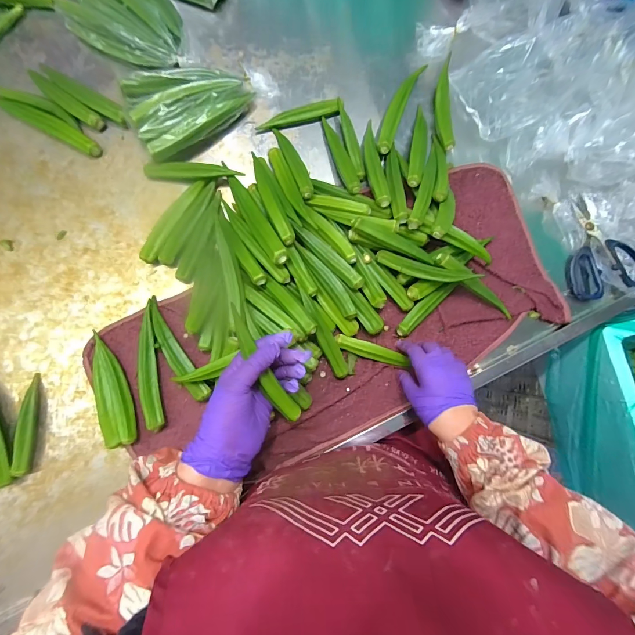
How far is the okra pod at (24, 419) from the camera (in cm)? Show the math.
Edge pixels: (34, 375), (19, 478)
Physical span ≈ 13.2 cm
Apparent span = √((34 − 19)² + (478 − 375)²) = 104 px
Focal length ≈ 330 px
Distance from the camera = focal length × physical span ÷ apparent span = 330 × 13.2 ÷ 104 = 41.9 cm
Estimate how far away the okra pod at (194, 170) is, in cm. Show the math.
Edge pixels: (144, 173), (242, 173)
Physical span ≈ 13.6 cm
Apparent span = 242 − 144 = 98 px
Distance from the camera = focal length × physical span ÷ apparent span = 330 × 13.6 ÷ 98 = 45.8 cm
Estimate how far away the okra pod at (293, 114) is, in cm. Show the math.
Edge pixels: (257, 126), (340, 105)
Physical span ≈ 12.6 cm
Apparent span = √((340 − 257)² + (126 − 105)²) = 86 px
Distance from the camera = focal length × physical span ÷ apparent span = 330 × 12.6 ÷ 86 = 48.3 cm
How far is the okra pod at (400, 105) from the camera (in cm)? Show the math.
Edge pixels: (420, 67), (382, 155)
Physical span ≈ 14.7 cm
Apparent span = √((420 − 382)² + (155 − 67)²) = 96 px
Distance from the camera = focal length × physical span ÷ apparent span = 330 × 14.7 ÷ 96 = 50.5 cm
